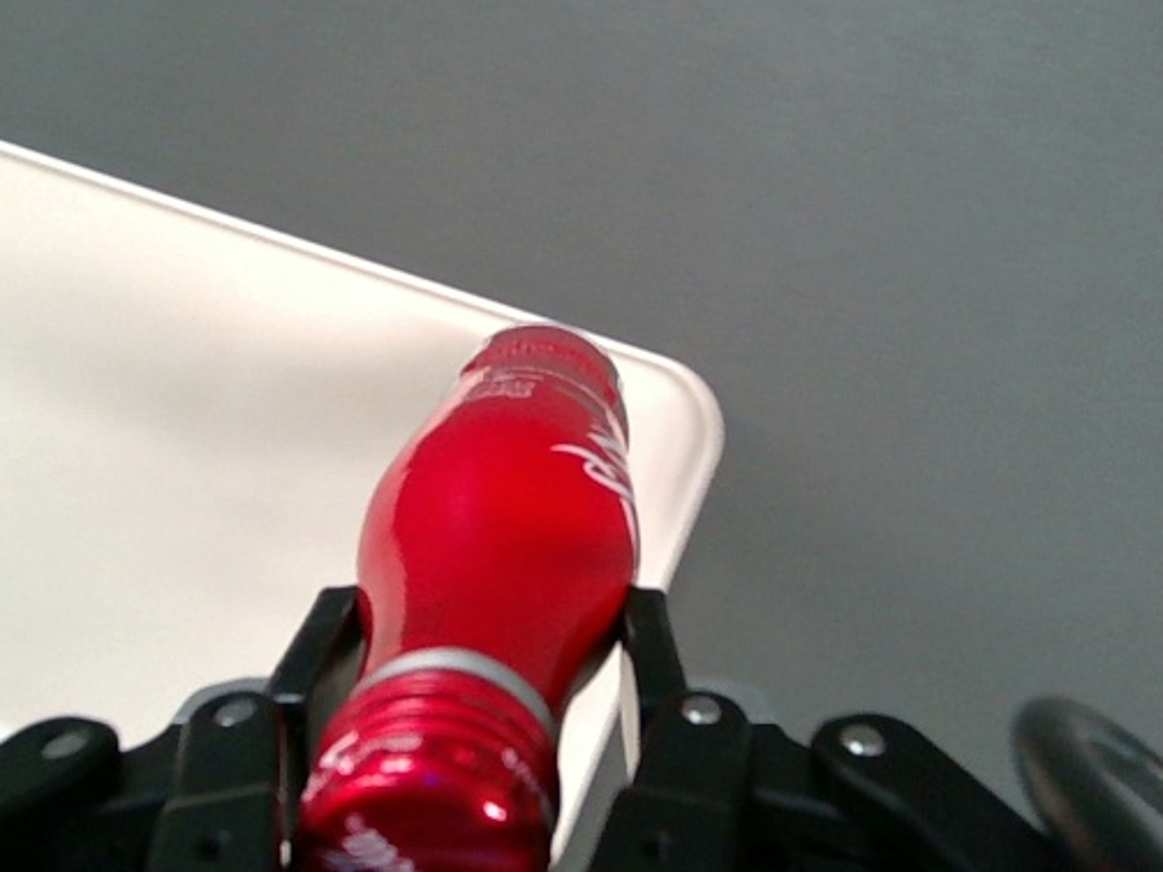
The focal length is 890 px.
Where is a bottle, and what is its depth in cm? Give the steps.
Pixel: (502, 521)
Opposite edges: (359, 587), (609, 642)
Apparent size = √((609 − 359)² + (642 − 587)²) = 256 px
Physical size ≈ 4.0 cm
Depth = focal length × physical size ÷ apparent size = 890 × 4.0 ÷ 256 = 13.9 cm
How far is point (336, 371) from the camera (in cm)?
36.5
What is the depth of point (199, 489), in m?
0.373
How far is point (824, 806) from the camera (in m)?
0.096
